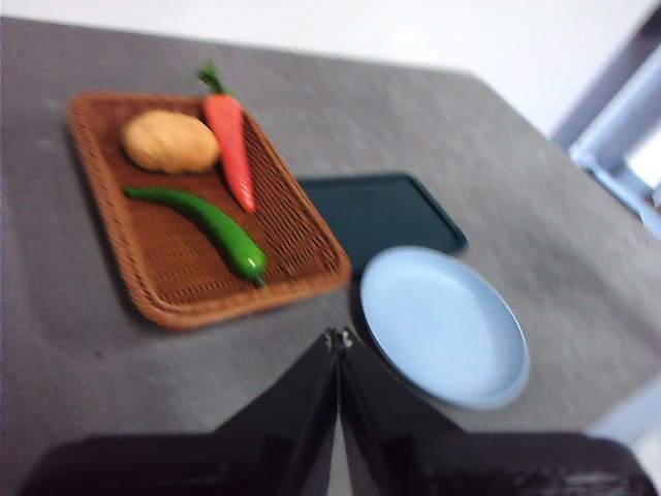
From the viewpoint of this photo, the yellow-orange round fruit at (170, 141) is 0.470 m away.
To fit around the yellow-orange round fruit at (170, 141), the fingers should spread 0.063 m.
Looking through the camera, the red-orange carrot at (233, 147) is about 0.511 m away.
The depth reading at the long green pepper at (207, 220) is 0.451 m.
